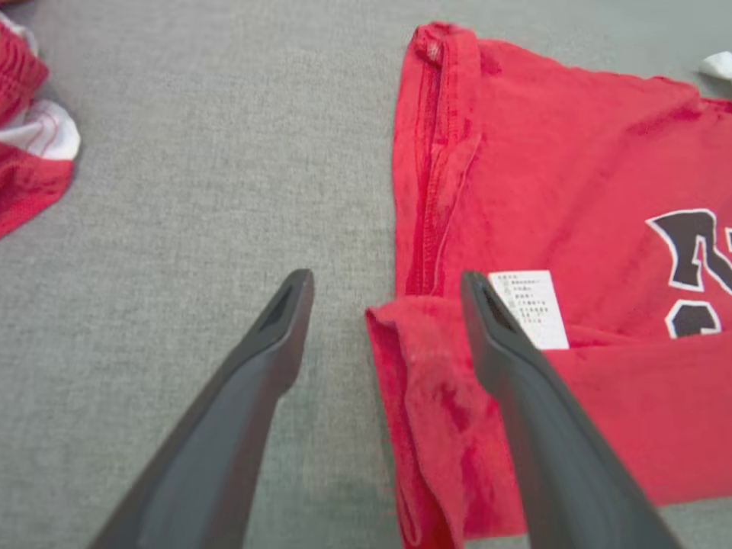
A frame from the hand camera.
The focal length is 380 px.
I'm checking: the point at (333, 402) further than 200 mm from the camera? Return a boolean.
false
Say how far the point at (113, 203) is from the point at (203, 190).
roughly 35 mm
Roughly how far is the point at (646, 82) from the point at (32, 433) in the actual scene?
My estimate is 353 mm.
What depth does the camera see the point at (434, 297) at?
Maybe 143 mm.
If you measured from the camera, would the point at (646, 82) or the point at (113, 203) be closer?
That's the point at (113, 203).
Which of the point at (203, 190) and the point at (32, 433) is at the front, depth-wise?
Going with the point at (32, 433).
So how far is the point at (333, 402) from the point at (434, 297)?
~53 mm
